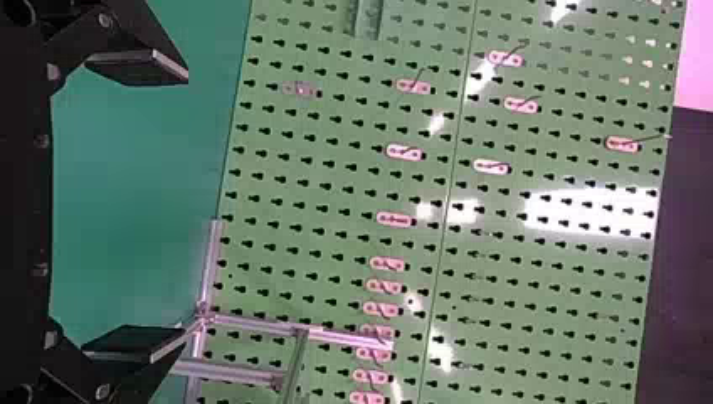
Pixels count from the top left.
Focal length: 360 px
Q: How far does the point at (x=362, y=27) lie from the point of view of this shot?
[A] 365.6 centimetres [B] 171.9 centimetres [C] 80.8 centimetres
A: C
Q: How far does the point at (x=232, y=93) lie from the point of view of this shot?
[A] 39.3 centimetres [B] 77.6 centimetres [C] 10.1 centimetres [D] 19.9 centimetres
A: B
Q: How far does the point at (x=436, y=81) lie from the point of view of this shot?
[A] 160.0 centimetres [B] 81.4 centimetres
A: B
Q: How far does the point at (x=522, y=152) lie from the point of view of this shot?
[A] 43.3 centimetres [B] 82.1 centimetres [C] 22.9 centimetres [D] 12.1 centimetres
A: B
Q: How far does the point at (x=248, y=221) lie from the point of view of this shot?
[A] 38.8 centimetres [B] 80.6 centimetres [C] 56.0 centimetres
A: B
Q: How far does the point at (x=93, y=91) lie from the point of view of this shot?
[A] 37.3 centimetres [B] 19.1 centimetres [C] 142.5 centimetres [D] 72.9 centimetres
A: A
